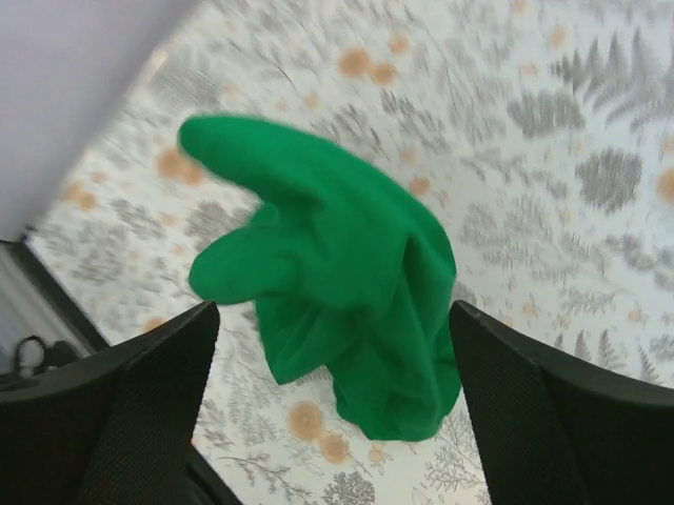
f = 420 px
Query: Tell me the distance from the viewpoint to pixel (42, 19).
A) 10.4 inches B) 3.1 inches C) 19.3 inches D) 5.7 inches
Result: C) 19.3 inches
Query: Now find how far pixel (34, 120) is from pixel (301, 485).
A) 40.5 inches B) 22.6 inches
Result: B) 22.6 inches
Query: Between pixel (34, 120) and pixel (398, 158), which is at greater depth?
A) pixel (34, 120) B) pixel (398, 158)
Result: A) pixel (34, 120)
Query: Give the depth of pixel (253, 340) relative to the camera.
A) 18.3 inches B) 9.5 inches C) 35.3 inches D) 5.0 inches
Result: A) 18.3 inches
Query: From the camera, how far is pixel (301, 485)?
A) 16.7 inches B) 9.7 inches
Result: A) 16.7 inches
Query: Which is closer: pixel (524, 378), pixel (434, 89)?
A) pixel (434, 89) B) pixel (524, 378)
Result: B) pixel (524, 378)
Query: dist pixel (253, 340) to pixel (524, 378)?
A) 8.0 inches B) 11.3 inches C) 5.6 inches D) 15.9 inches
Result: D) 15.9 inches
